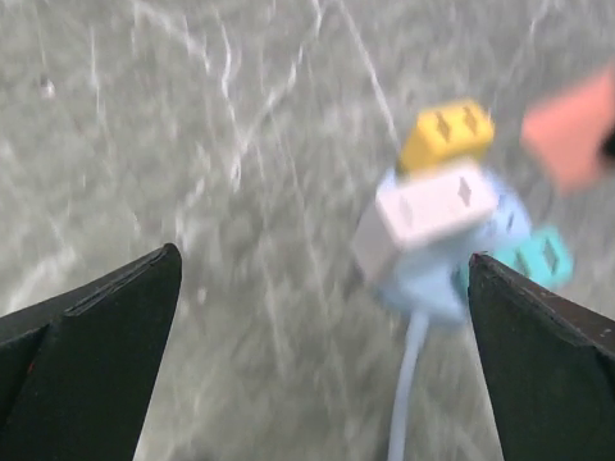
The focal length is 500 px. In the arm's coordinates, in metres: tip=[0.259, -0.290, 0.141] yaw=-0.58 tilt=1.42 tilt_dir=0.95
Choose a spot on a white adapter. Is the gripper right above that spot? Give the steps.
White adapter: at (431, 206)
Spot straight below the gripper: (270, 360)
Offset right in the picture ≈ 0.055 m
Offset up in the picture ≈ 0.051 m
Picture right, in the arm's axes = (cos(yaw), sin(yaw)) = (cos(-0.58), sin(-0.58)) = (0.836, -0.548)
Picture up, in the arm's axes = (-sin(yaw), cos(yaw)) = (0.548, 0.836)
Move = offset right × picture right + offset up × picture up = 0.055 × (0.836, -0.548) + 0.051 × (0.548, 0.836) = (0.074, 0.012) m
New position = tip + move = (0.259, -0.290) + (0.074, 0.012) = (0.333, -0.278) m
Distance to move = √(0.074² + 0.012²) = 0.075 m
Lined up (within 0.02 m)? 0.075 ≥ 0.02, so no
